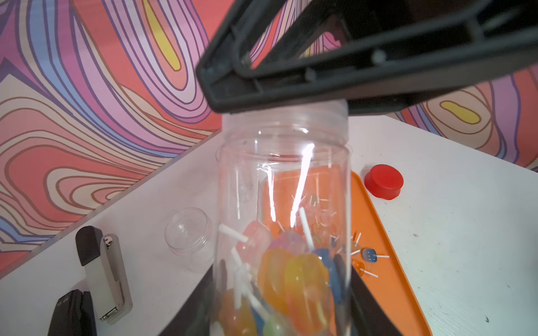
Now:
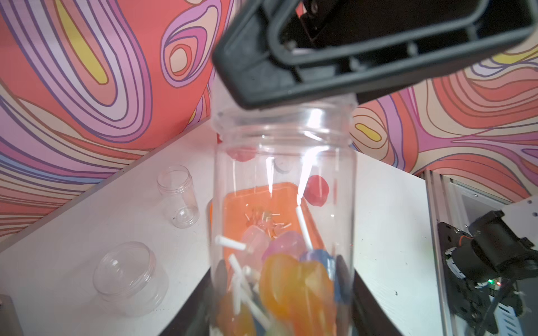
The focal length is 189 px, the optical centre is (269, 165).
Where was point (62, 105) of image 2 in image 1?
[149, 90]
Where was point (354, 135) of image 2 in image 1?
[436, 116]
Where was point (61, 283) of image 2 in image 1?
[147, 233]
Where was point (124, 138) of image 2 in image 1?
[193, 119]
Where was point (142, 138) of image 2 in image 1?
[207, 119]
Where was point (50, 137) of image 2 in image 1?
[141, 118]
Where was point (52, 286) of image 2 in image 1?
[142, 234]
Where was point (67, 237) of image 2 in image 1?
[152, 198]
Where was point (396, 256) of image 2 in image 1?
[490, 273]
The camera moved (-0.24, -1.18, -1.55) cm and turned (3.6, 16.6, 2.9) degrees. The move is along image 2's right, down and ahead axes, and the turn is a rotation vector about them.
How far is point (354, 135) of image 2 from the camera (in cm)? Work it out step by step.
In image 1: (436, 116)
Lens distortion: small
With the camera's turn undone = (436, 116) rotated by (-3.6, -16.6, -2.9) degrees = (353, 130)
Parallax in y = 130 − 135 = -5 px, too small to triangulate
Depth ≈ 68.0 cm
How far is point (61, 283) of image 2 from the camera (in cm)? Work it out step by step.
In image 1: (147, 233)
Lens distortion: small, but non-square pixels can throw off triangulation
Depth ≈ 29.7 cm
